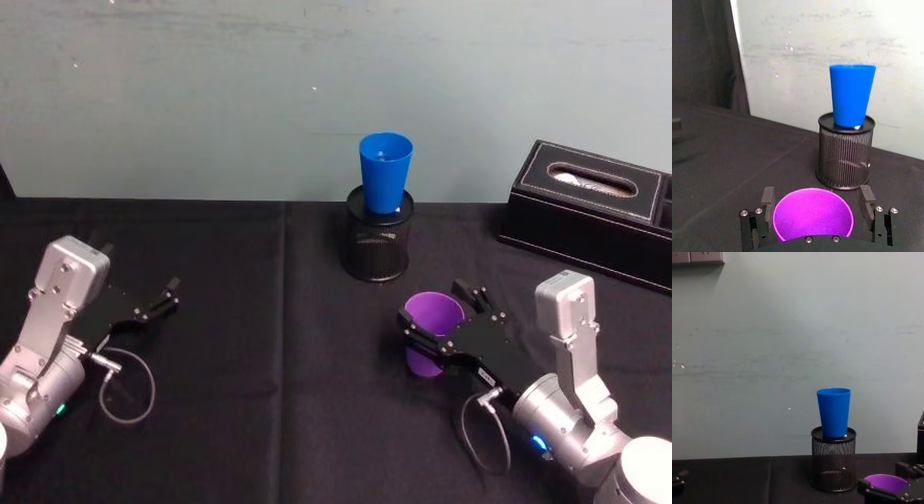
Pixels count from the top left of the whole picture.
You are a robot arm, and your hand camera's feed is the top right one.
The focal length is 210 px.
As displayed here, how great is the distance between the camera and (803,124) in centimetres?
90.0

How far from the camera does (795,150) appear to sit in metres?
0.43

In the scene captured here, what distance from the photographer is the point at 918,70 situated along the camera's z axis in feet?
1.87

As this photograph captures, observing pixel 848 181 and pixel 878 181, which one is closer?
pixel 848 181

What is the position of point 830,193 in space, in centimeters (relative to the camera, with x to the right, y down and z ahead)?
(2.9, 6.1, 18.3)

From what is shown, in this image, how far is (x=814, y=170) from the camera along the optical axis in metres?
0.36

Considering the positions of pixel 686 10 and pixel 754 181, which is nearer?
pixel 754 181

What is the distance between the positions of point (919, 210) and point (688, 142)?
1.549 ft

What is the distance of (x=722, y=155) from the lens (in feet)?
1.36

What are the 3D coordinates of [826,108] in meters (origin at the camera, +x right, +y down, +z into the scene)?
(0.109, -0.070, 0.801)

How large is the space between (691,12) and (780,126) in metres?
0.60

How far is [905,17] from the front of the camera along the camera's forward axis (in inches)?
21.57

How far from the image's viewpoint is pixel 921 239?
0.23 metres

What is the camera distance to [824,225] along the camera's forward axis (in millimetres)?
194

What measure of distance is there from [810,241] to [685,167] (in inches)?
13.90

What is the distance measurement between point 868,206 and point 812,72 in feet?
2.27

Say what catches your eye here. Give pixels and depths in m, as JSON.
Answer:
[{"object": "purple cup", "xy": [812, 212], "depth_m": 0.197}]

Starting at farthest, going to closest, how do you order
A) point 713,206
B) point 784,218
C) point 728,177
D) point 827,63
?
point 827,63, point 728,177, point 713,206, point 784,218
